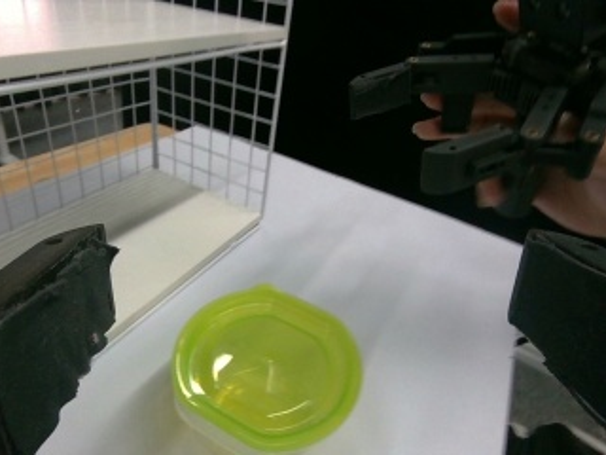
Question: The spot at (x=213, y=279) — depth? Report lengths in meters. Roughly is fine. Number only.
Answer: 0.36

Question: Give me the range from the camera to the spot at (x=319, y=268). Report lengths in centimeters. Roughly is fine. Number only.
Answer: 40

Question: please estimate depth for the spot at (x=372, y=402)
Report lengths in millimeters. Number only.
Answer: 289

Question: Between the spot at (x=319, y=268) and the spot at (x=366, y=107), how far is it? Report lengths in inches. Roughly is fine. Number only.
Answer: 7

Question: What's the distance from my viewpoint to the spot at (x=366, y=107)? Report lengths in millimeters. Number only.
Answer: 256

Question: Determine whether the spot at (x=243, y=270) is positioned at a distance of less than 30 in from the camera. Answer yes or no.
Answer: Yes

